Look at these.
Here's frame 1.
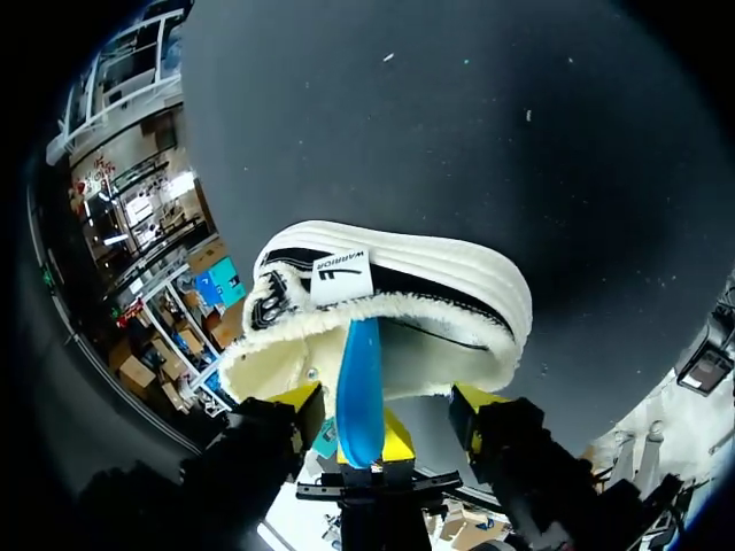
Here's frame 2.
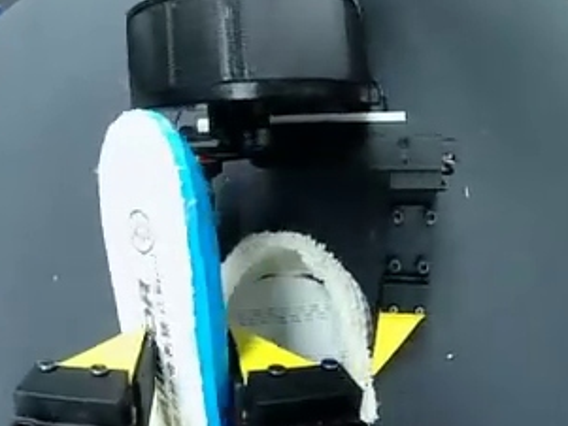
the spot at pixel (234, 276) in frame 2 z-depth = 17.3 cm.
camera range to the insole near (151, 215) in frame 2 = 9.1 cm.
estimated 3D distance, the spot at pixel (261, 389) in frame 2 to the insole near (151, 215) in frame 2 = 4.8 cm.
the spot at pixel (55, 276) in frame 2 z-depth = 24.7 cm.
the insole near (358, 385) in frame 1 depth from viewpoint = 9.4 cm.
